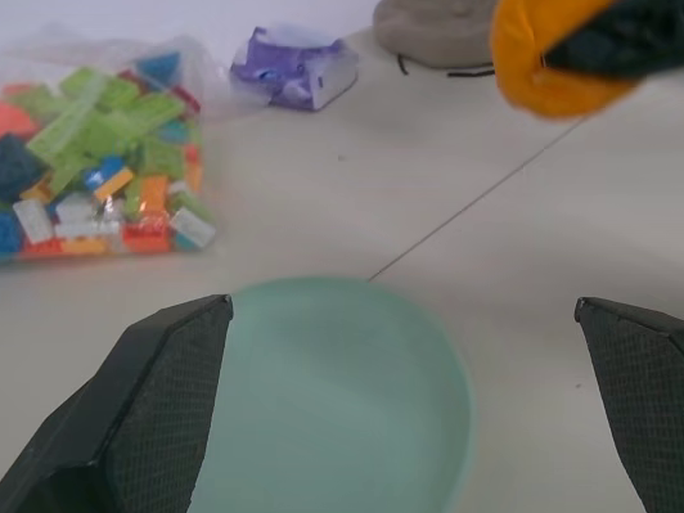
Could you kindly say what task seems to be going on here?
Items on a pale tabletop seem to be getting picked up or moved around.
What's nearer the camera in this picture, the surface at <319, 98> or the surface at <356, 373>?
The surface at <356, 373>.
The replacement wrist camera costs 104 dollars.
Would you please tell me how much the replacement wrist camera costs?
104 dollars
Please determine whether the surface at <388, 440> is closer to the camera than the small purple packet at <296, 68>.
Yes.
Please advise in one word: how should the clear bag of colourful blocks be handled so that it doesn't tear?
Gently
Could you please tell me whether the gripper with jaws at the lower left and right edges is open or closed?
It is open.
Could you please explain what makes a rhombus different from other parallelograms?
A rhombus is a parallelogram whose four sides are all equal in length.
